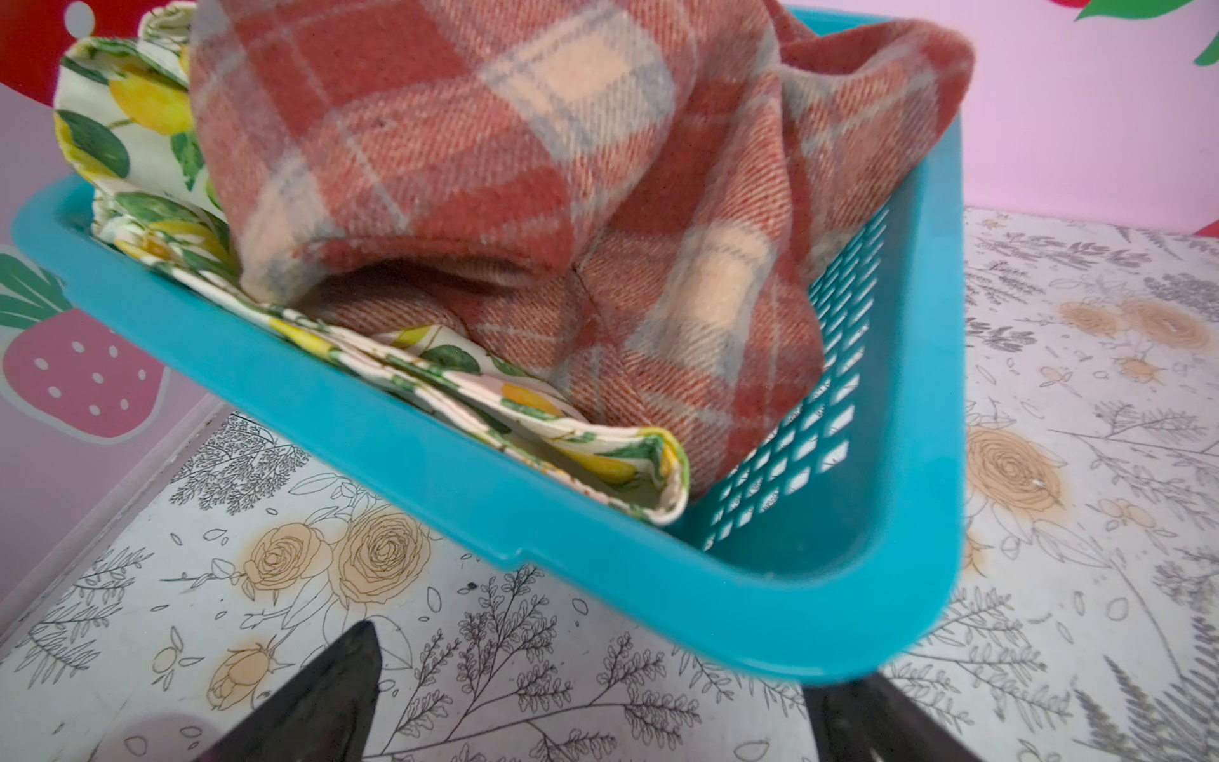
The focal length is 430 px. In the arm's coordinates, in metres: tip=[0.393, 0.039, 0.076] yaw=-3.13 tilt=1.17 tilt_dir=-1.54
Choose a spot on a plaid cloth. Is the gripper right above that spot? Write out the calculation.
Plaid cloth: at (607, 173)
Where the gripper would land: (588, 646)
Error right in the image ~ 0.007 m
Error up in the image ~ 0.090 m
Image right, in the arm's axes = (cos(yaw), sin(yaw)) = (cos(-3.13), sin(-3.13)) = (-1.000, -0.012)
Image up, in the arm's axes = (-sin(yaw), cos(yaw)) = (0.012, -1.000)
Move = error right * image right + error up * image up = 0.007 * (-1.000, -0.012) + 0.090 * (0.012, -1.000) = (-0.006, -0.090) m
New position = tip + move = (0.393, 0.039) + (-0.006, -0.090) = (0.387, -0.051) m
Length of the move = sqrt((-0.006)**2 + (-0.090)**2) = 0.090 m
Lined up (within 0.02 m)? 0.090 >= 0.02, so no
